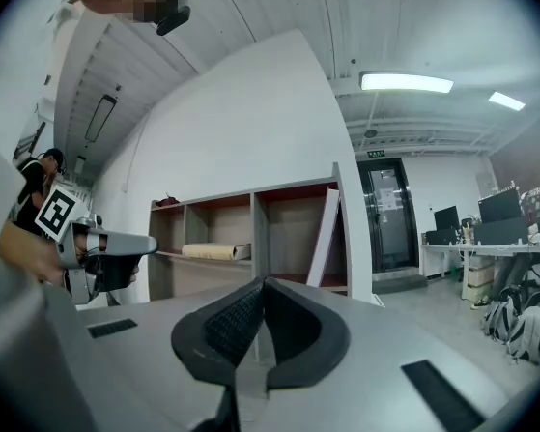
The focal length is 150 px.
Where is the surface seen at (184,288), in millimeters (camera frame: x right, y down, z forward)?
(-437, 384, 654)

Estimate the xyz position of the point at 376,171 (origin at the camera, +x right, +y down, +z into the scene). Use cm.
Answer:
(236.6, -95.2, 275.0)

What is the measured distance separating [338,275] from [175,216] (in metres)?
0.828

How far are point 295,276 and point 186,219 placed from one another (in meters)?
0.465

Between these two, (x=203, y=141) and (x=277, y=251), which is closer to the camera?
(x=277, y=251)

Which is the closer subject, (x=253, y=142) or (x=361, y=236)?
(x=361, y=236)

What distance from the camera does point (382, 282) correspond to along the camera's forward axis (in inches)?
94.08

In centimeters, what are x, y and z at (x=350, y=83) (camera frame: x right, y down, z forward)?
(97.6, -155.2, 122.1)

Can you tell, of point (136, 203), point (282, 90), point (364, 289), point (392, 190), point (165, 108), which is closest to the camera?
point (364, 289)

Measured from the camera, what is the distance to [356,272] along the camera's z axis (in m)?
0.421

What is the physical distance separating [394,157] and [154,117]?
14.486ft

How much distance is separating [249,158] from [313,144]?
0.926ft

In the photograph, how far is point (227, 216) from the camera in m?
0.621

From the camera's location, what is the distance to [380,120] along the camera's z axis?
1654 mm

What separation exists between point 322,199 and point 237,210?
344mm

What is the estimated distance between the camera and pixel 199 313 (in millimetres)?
58

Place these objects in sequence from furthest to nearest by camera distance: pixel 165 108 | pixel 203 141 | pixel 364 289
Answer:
pixel 165 108, pixel 203 141, pixel 364 289

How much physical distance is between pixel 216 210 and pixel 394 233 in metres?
3.385

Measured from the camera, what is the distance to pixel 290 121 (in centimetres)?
57.9

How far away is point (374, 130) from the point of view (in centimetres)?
168.1

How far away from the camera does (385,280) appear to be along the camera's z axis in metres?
2.375

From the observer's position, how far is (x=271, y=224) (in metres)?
0.544

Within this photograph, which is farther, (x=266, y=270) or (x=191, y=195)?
(x=191, y=195)
